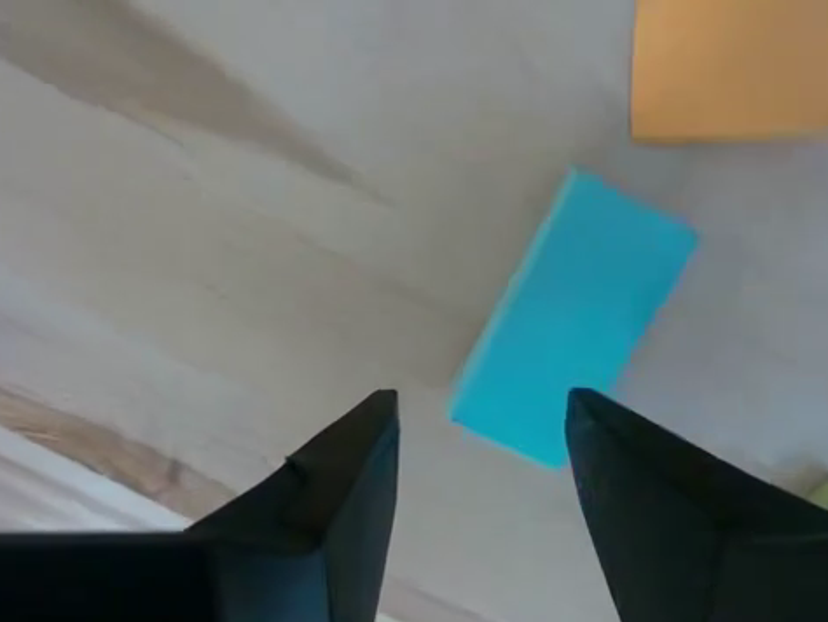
Looking at the picture, what's the actual width of the teal block (cm)? Round it. Number only. -> 3
What would a ruler say the teal block is, lengthwise (cm)? Round it. Number only. -> 6
